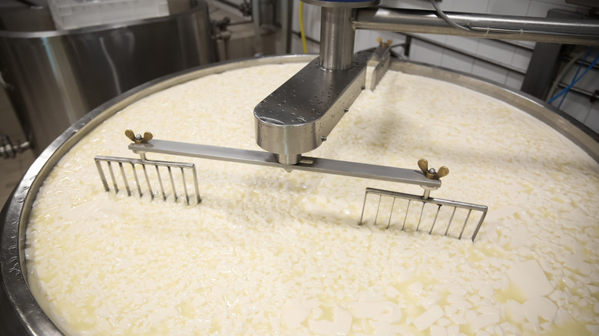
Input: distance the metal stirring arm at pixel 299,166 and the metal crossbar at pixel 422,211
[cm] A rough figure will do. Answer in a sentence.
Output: The actual distance between the metal stirring arm at pixel 299,166 and the metal crossbar at pixel 422,211 is close to 29 cm.
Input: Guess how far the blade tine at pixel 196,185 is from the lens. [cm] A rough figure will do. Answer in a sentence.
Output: Measured from the camera, the blade tine at pixel 196,185 is 99 cm away.
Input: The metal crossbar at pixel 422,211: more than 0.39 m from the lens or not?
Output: yep
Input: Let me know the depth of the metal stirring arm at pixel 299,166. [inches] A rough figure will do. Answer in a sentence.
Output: The distance from the camera to the metal stirring arm at pixel 299,166 is 37 in.
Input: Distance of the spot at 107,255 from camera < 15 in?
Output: nope
